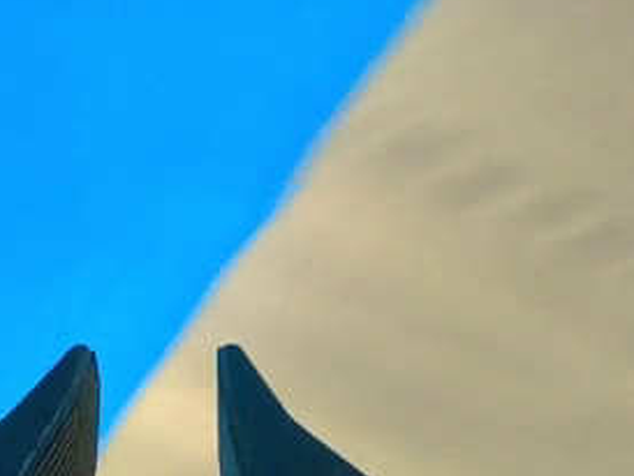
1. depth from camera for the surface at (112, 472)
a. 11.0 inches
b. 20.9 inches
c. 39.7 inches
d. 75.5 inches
a
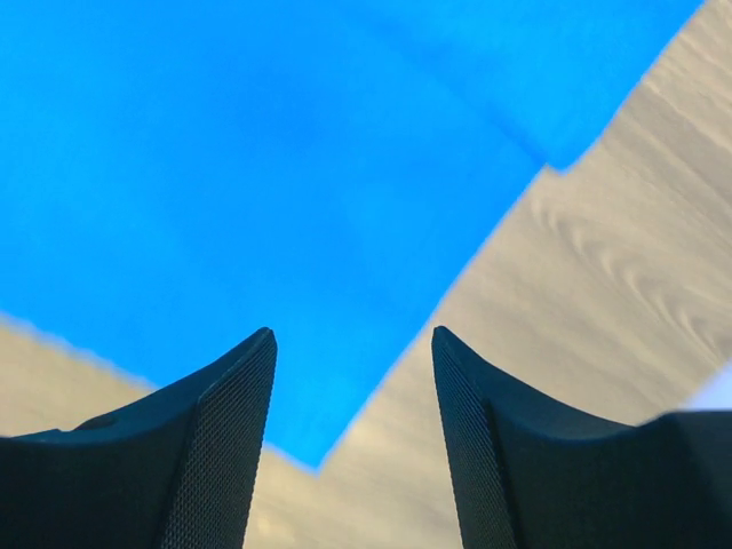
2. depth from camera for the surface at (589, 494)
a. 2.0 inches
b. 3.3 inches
a
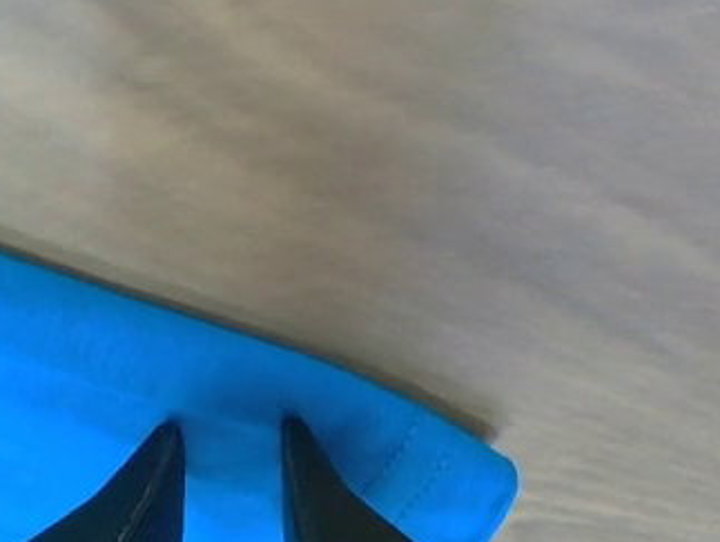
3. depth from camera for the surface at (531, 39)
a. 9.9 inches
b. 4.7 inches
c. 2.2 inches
b
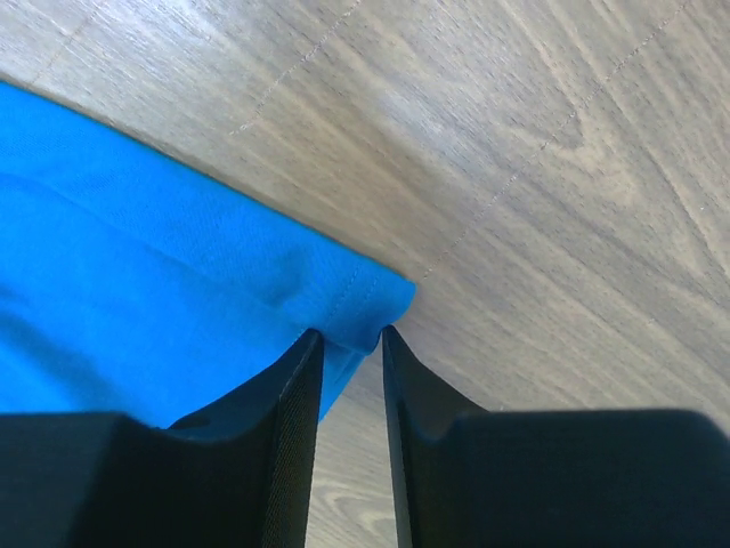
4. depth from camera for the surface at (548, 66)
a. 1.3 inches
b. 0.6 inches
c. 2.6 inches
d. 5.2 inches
d
